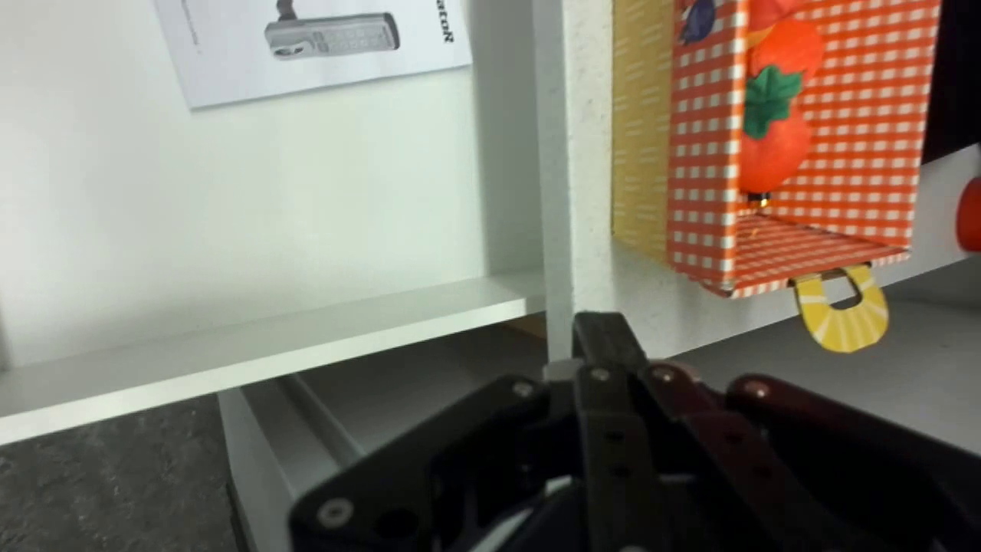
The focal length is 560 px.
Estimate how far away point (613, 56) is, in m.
0.325
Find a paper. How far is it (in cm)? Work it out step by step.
Pixel: (257, 48)
Opposite edges: (171, 53), (470, 53)
Size in pixels = 470 - 171 = 299 px
Actual size ≈ 20.5 cm
Distance from the camera = focal length * actual size / size in pixels = 560 * 20.5 / 299 = 38.4 cm
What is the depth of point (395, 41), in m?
0.410
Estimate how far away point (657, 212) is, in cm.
30.2
